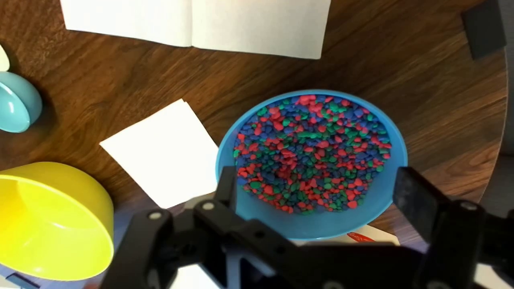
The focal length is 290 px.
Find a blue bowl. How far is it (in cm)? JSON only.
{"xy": [20, 97], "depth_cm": 27.5}
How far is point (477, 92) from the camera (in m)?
0.289
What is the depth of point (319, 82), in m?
0.290
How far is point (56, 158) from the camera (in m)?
0.358
